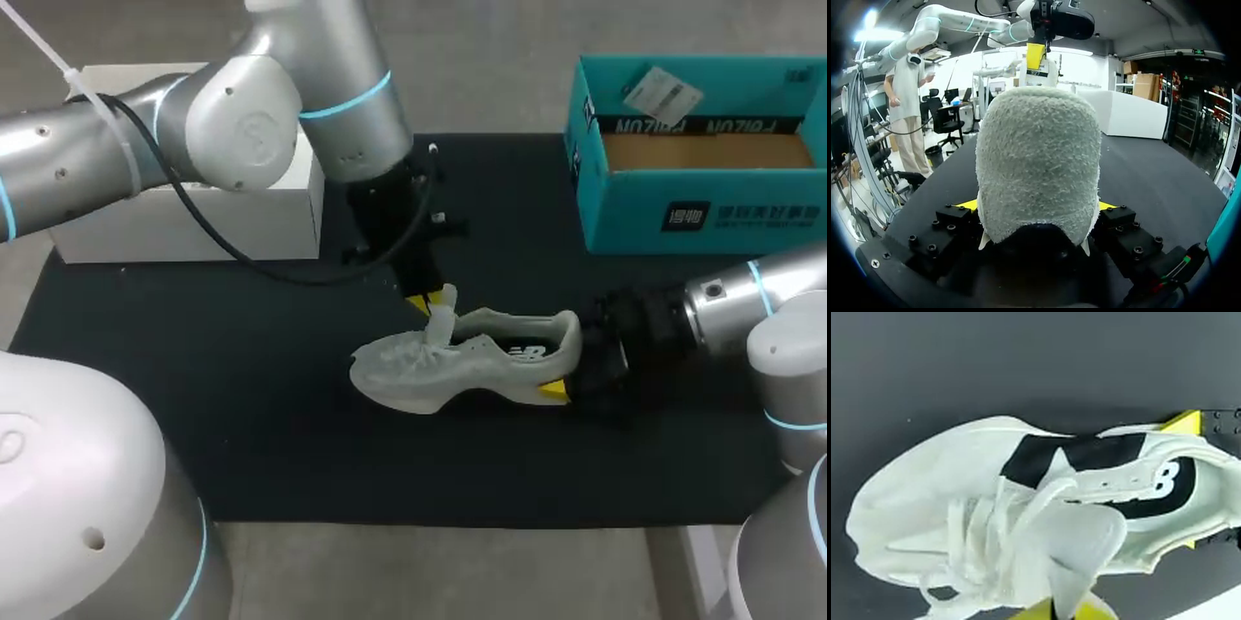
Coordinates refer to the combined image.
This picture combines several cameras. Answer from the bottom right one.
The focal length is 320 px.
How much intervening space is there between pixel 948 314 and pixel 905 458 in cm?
11.4

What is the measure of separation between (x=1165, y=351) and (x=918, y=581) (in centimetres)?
28.2

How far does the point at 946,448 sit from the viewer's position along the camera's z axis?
198 mm

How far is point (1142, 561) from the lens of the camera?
20.8 centimetres

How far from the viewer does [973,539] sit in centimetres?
16.6

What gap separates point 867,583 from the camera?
0.227 meters

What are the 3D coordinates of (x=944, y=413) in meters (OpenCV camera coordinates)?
(-0.068, -0.040, 0.228)

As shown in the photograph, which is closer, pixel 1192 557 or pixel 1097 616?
pixel 1097 616

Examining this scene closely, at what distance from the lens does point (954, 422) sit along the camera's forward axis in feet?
0.757

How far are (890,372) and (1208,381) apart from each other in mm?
300

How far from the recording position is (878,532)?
0.176 meters

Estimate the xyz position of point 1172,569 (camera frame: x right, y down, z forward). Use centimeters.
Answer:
(15.1, 11.4, 31.5)

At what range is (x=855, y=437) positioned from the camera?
0.691 ft

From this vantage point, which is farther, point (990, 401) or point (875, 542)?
point (990, 401)

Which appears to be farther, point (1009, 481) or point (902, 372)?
point (902, 372)

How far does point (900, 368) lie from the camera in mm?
213

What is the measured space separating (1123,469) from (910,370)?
0.166 meters
